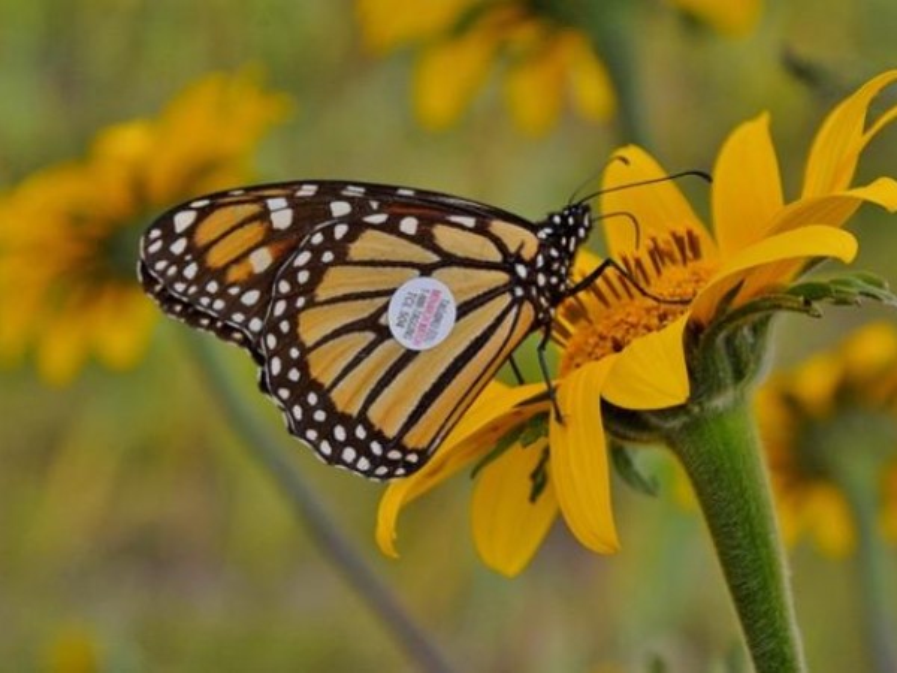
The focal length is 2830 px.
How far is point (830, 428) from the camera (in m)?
0.442
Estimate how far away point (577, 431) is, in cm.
30.1
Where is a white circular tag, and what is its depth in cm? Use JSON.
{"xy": [422, 313], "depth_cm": 34.2}
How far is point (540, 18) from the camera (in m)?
0.452
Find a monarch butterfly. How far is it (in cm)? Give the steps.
Location: (367, 302)
Edge pixels: (142, 280), (550, 320)
Span in the image = √((550 − 142)² + (320 − 280)²) = 410 px
True span ≈ 5.0 cm
Distance = focal length × true span / span in the image = 2830 × 5.0 / 410 = 34.5 cm
